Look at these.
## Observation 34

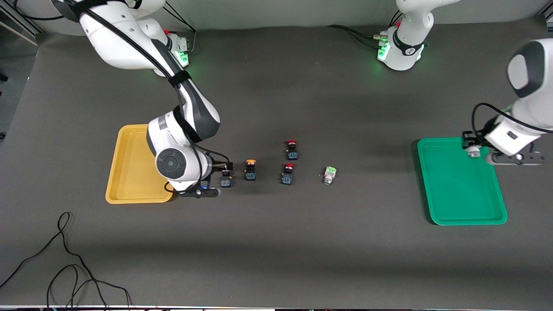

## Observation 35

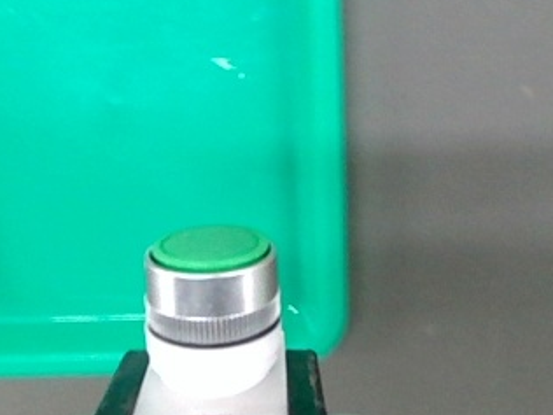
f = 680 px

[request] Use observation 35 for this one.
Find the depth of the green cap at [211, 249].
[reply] About 14.8 centimetres.
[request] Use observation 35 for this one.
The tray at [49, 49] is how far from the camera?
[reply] About 38.7 centimetres.
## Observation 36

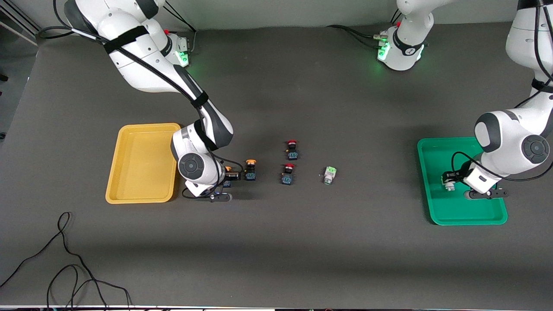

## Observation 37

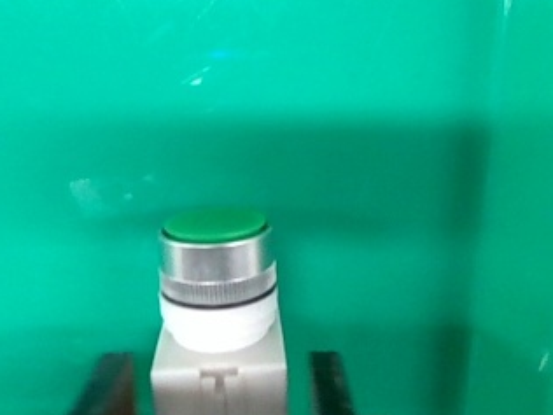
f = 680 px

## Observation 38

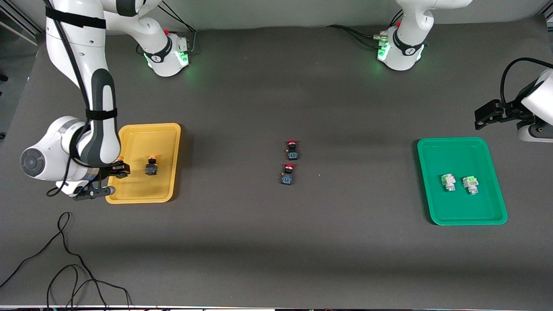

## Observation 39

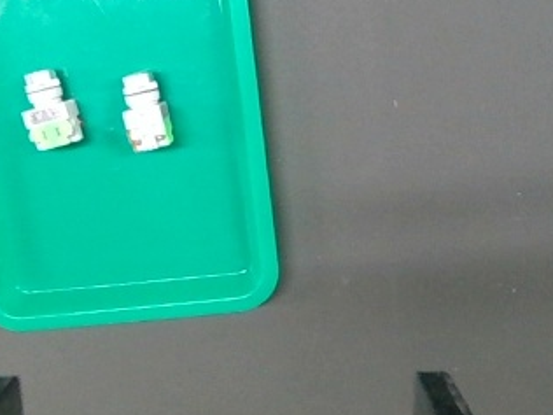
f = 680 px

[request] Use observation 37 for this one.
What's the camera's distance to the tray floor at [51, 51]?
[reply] About 16.5 centimetres.
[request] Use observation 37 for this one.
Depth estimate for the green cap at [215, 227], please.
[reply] About 16.1 centimetres.
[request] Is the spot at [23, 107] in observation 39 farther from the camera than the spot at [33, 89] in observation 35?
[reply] Yep.
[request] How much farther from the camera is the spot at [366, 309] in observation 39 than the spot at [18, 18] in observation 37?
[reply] 45.0 centimetres.
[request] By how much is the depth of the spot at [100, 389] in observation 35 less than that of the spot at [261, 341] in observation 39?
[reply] 16.7 centimetres.
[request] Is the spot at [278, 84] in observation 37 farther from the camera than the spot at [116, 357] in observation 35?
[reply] Nope.
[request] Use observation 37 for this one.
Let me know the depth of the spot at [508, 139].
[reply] About 17.1 centimetres.
